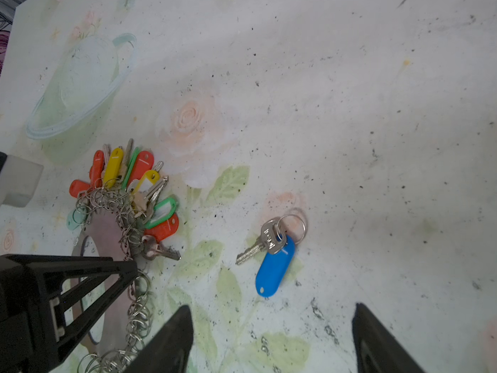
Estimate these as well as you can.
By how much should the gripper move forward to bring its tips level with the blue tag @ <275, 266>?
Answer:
7.9 centimetres
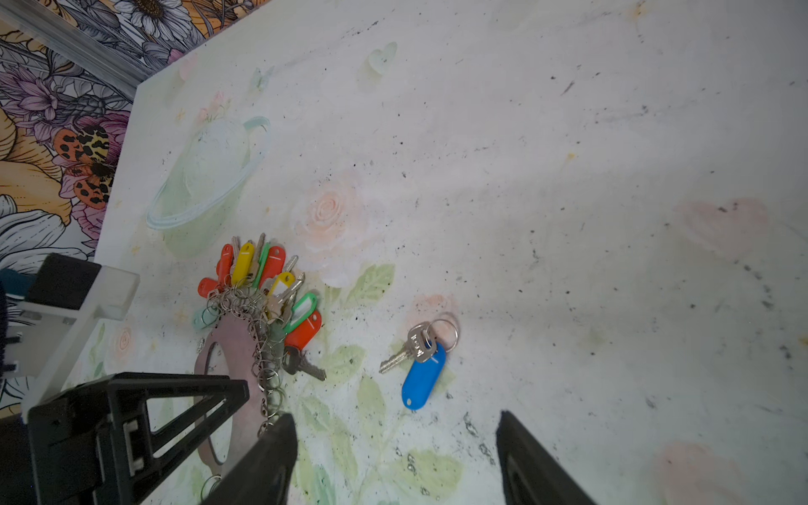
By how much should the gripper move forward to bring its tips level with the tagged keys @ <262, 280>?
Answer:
20.2 centimetres
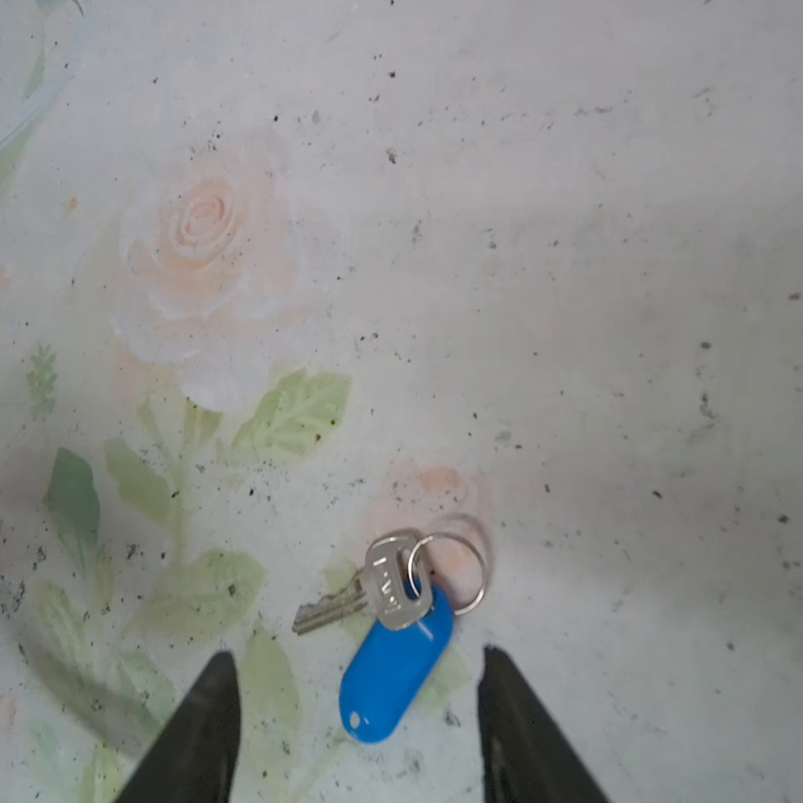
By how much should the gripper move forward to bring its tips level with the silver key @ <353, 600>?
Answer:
7.0 centimetres
